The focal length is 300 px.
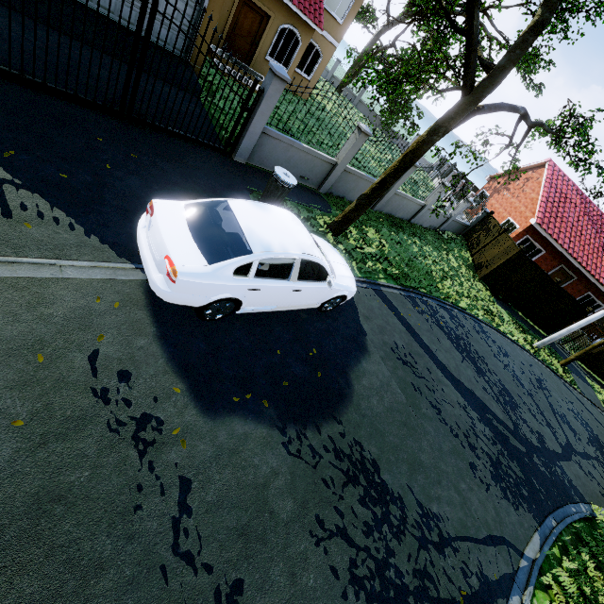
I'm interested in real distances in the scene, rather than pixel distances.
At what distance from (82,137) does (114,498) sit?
602 cm

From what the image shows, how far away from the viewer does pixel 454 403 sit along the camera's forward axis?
7.65 m

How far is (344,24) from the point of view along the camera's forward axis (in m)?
16.5

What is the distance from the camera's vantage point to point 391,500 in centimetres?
475

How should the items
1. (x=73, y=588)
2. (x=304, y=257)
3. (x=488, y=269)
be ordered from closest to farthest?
(x=73, y=588) → (x=304, y=257) → (x=488, y=269)

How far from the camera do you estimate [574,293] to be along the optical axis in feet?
73.6

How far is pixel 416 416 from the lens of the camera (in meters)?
6.42

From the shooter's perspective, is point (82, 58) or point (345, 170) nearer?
point (82, 58)

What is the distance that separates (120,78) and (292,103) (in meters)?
10.8

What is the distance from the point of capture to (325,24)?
16094 millimetres

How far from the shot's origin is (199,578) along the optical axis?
2914 millimetres

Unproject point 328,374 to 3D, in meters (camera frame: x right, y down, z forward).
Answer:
(0.51, 1.36, 5.68)

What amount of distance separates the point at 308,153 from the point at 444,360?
25.1 feet

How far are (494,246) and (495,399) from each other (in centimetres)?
1194

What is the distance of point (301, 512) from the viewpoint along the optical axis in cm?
384

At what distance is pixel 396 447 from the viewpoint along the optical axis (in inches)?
217

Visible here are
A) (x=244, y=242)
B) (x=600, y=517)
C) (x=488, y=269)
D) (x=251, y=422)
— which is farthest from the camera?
(x=488, y=269)

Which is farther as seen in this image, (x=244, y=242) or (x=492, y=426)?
(x=492, y=426)

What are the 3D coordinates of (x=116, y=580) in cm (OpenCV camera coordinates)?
(-160, 240, 260)

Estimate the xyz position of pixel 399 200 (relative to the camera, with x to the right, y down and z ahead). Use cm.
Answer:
(466, -484, 1441)

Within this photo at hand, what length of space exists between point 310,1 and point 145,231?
15.6 meters

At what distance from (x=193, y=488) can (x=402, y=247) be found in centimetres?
1145

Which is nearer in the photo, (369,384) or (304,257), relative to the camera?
(304,257)
